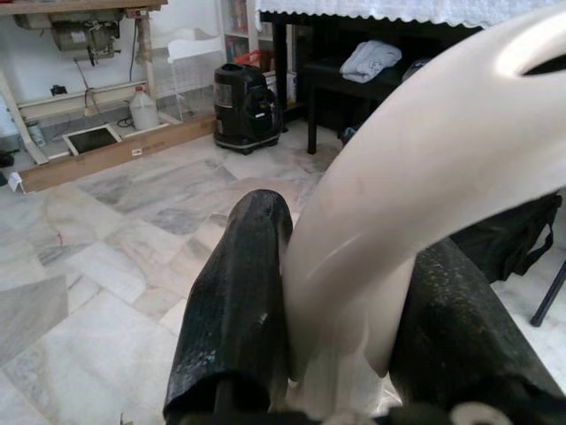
Estimate the camera's range to the handle at (416, 178). [m] Round it.
=> 0.08 m
If I'm looking through this camera, how far away is the spot at (172, 244)? [m] Round it.
=> 1.26 m
The spot at (417, 173) nearer to the lens than the spot at (120, 203)?
=> Yes
How far apart are the spot at (23, 391) and the handle at (416, 178) in real space, point to point? [m] Round it.
=> 1.09 m
Report the point-to-point distance between the spot at (120, 203) and the spot at (172, 244). [m] Round it.
=> 0.40 m
What depth would a depth sensor at the camera report for the spot at (23, 391)? [m] Round it.
=> 0.84 m
Checking: how far is the spot at (22, 283) from my camera right now? [m] Round it.
=> 1.11 m
